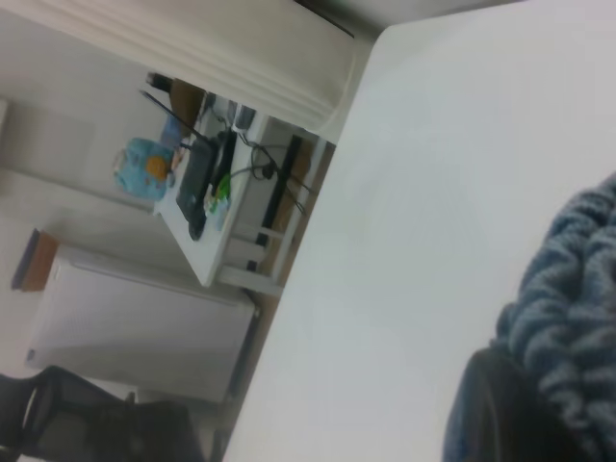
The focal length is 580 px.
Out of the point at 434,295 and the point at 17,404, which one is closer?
the point at 434,295

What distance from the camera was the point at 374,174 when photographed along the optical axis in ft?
2.00

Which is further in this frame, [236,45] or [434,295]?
[236,45]

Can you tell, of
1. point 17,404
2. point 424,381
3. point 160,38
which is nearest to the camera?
point 424,381

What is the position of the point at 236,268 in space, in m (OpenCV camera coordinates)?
(-0.188, 0.088, 1.659)

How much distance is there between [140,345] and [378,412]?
2641 mm

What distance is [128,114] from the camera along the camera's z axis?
114.01 inches

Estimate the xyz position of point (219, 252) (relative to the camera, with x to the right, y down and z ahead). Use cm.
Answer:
(-22.4, 4.3, 158.8)

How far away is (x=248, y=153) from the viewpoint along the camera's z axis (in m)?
1.58

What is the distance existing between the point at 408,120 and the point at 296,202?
112.7cm

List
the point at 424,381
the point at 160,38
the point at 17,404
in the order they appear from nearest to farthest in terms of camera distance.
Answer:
the point at 424,381 → the point at 160,38 → the point at 17,404

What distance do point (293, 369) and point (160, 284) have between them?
234.4 centimetres

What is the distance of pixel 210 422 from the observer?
9.908 feet

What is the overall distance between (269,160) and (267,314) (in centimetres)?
152.2

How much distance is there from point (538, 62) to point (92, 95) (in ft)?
8.96

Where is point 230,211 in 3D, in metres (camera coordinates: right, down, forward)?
(-0.193, -0.069, 1.572)

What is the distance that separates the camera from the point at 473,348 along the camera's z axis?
40.5 cm

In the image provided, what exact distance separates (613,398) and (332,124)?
767mm

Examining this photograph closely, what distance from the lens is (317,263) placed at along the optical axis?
67.5 cm

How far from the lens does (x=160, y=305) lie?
2.91 meters

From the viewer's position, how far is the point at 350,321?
1.860ft

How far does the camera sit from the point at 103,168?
2.95 m

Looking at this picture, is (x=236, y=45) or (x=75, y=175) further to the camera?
(x=75, y=175)
